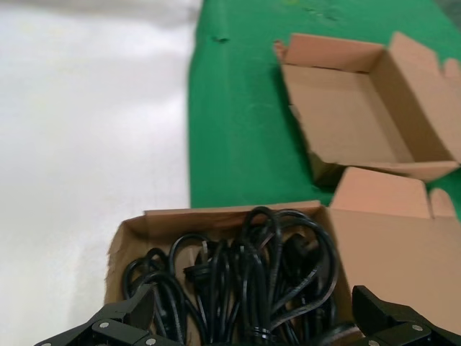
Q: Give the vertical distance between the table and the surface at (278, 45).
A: Its height is 38 millimetres.
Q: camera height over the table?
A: The camera is at 299 millimetres.
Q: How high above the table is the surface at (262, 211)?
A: It's 64 millimetres up.
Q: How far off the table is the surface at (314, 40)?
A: Its height is 49 millimetres.
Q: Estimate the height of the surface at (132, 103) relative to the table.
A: Its height is 0 millimetres.
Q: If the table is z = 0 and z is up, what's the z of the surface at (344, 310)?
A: Its height is 40 millimetres.
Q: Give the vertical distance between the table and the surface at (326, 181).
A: It's 16 millimetres up.
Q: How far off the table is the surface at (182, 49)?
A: It's 0 millimetres up.
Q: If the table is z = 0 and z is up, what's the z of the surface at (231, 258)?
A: Its height is 44 millimetres.
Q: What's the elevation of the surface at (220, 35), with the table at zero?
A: Its height is 21 millimetres.
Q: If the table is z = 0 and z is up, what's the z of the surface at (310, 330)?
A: It's 32 millimetres up.
